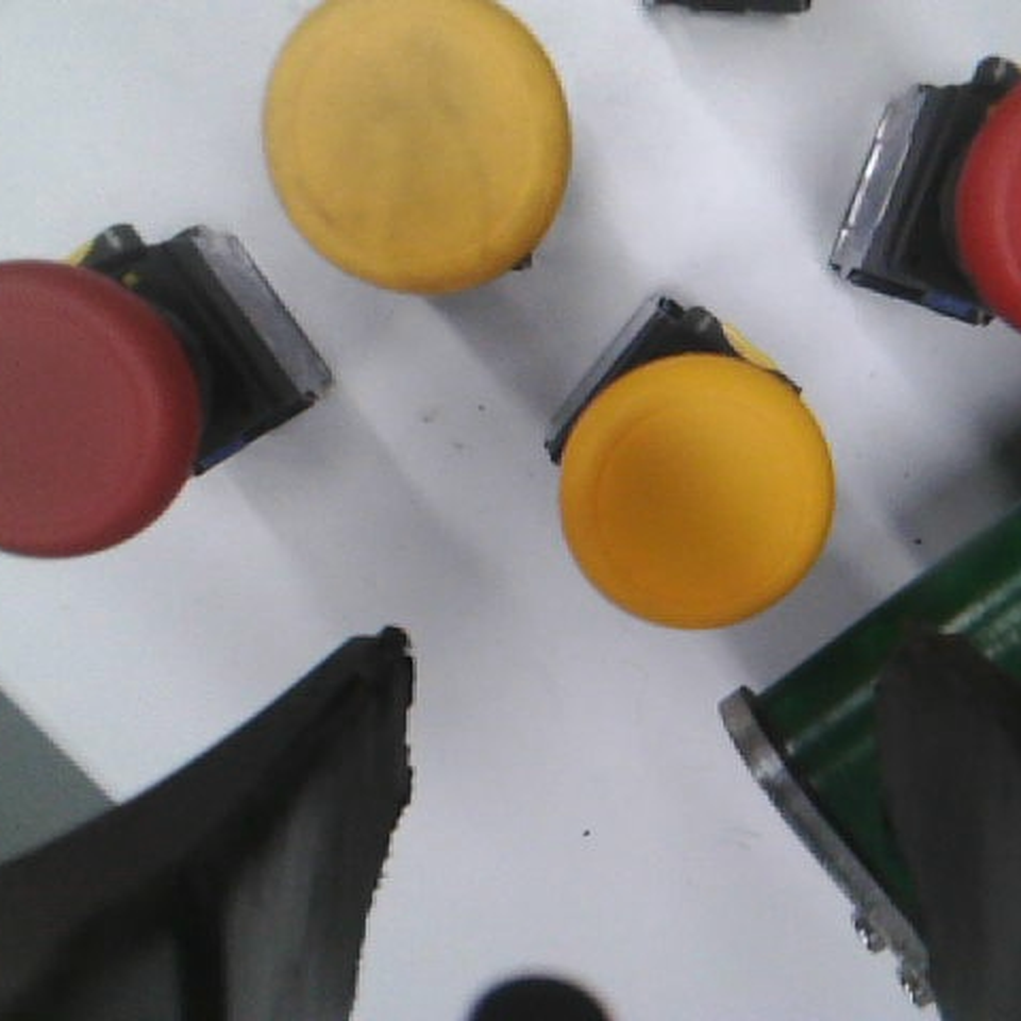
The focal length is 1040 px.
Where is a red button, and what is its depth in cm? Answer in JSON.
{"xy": [84, 394], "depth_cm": 13.2}
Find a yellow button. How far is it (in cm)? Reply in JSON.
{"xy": [420, 149], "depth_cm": 13.0}
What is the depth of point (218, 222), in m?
0.201
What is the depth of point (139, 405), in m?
0.133
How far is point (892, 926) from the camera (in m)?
0.162
